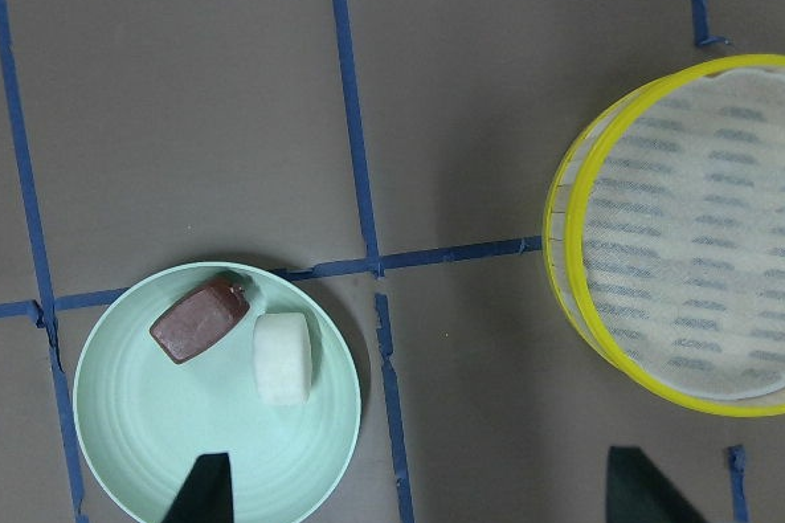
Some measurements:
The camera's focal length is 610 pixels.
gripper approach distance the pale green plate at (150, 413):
28.0 cm.
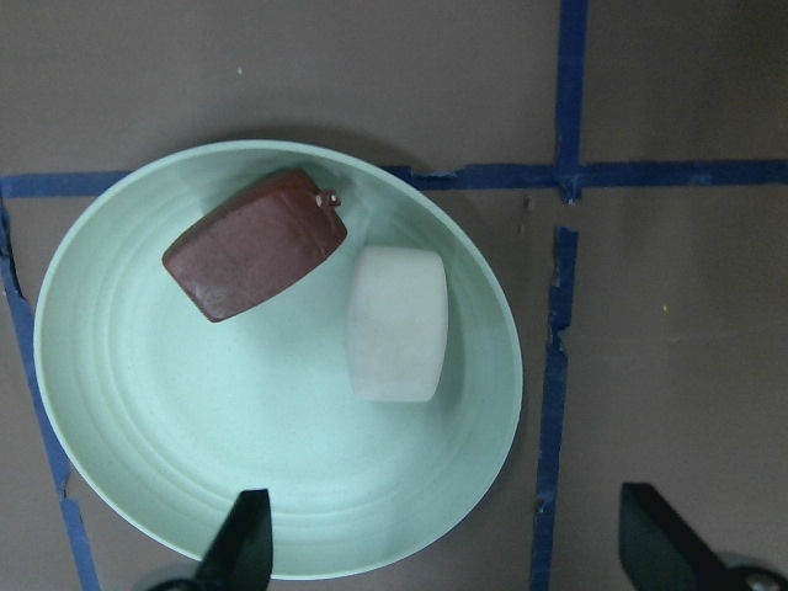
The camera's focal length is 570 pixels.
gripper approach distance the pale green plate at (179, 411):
10.3 cm.
